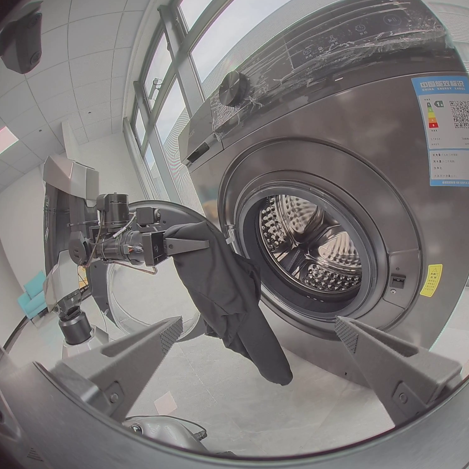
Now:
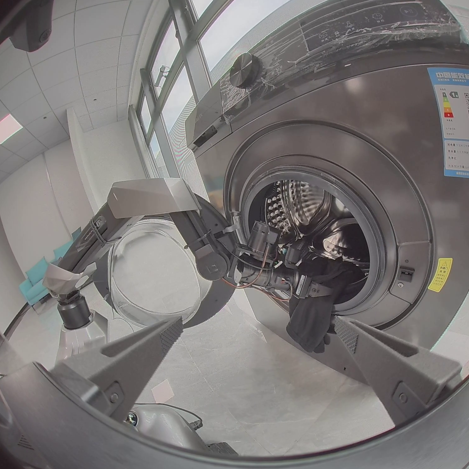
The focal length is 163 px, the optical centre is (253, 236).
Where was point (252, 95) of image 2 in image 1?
[241, 114]
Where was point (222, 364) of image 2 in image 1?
[224, 374]
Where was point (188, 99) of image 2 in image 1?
[181, 111]
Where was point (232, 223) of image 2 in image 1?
[228, 236]
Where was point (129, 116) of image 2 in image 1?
[123, 129]
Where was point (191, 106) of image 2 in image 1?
[184, 119]
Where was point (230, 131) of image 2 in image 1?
[222, 148]
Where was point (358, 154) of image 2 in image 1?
[346, 168]
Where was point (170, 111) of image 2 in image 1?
[164, 123]
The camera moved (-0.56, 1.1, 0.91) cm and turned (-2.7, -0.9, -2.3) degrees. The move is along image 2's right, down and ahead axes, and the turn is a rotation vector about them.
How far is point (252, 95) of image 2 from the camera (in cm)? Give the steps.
Same point in image 1: (241, 114)
Lens distortion: too large to triangulate
Estimated depth ≈ 20.4 cm
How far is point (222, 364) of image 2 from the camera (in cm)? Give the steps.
Same point in image 1: (224, 374)
Lens distortion: too large to triangulate
Estimated depth ≈ 55.6 cm
